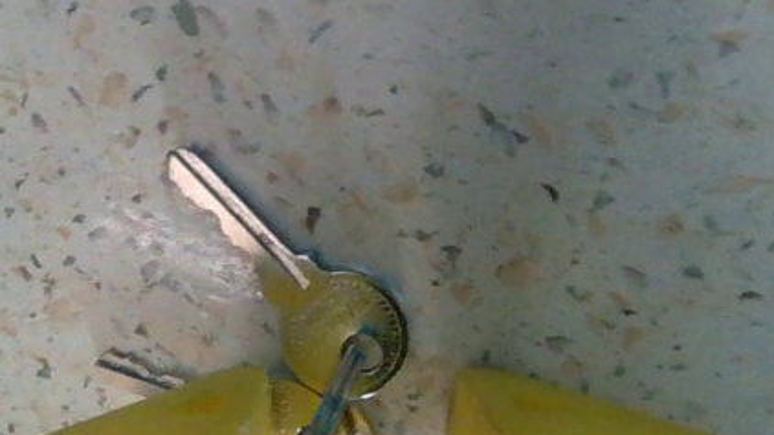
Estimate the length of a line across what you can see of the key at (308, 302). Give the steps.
Physical size ≈ 4.0 cm
Opposite edges: (168, 161), (387, 381)
Size in the image = √((387 - 168)² + (381 - 161)²) = 310 px
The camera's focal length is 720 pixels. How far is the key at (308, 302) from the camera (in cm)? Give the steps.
Distance from the camera = focal length × physical size / size in the image = 720 × 4.0 / 310 = 9.3 cm
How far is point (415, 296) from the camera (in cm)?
9.0
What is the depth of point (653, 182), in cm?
7.8
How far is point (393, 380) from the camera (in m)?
0.093
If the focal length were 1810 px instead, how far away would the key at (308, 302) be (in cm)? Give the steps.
Distance from the camera = focal length × physical size / size in the image = 1810 × 4.0 / 310 = 23.4 cm
